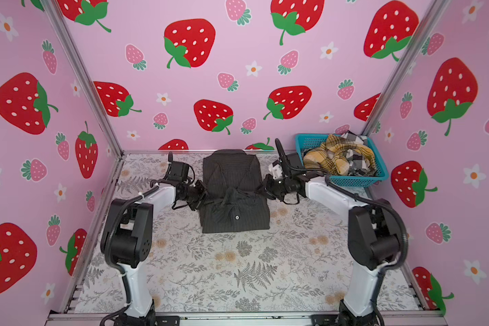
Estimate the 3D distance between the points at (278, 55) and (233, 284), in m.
0.832
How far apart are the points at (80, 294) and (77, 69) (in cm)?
78.5
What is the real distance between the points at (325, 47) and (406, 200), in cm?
63.7
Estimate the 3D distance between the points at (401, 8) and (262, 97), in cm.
52.7
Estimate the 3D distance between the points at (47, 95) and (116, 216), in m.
0.515
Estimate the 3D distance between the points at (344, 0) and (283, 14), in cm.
18.7
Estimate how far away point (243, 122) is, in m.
1.153
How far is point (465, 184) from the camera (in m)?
0.693
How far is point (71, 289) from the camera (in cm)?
87.4
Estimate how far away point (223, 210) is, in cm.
94.5
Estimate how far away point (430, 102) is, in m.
0.825
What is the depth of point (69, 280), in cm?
88.6
